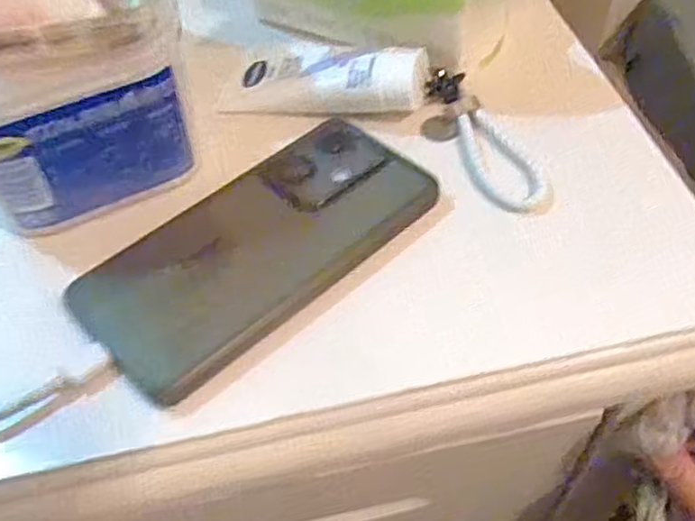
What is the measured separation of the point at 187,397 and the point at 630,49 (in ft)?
1.66

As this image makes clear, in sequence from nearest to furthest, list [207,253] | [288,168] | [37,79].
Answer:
[37,79], [207,253], [288,168]

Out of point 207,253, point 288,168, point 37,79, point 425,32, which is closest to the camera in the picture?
point 37,79

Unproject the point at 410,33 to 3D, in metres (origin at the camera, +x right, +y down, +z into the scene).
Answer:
(0.035, -0.127, 0.390)

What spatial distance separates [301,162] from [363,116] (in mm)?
46

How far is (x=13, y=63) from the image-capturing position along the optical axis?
0.908ft

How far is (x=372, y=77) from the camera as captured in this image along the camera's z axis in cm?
36.0

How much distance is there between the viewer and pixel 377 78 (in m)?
0.36

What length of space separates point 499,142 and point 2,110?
0.759 ft

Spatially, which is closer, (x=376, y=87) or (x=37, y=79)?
(x=37, y=79)

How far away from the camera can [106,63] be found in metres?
0.29

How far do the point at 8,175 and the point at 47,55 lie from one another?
0.194 ft

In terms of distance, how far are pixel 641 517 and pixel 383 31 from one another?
30.3 centimetres

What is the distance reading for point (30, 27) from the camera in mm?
272

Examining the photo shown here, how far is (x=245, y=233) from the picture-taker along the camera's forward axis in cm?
32.0

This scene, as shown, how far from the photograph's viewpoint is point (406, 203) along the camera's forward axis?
13.00 inches

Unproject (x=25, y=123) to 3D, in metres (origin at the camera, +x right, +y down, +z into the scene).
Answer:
(-0.134, -0.057, 0.292)

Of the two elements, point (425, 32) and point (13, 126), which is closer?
point (13, 126)

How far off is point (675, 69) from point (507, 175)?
29.6 cm

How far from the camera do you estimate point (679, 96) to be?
0.55 m

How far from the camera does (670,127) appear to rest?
55.9 centimetres

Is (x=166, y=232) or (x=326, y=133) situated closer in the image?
(x=166, y=232)

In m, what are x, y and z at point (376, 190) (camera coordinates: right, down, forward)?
(0.014, -0.033, 0.333)
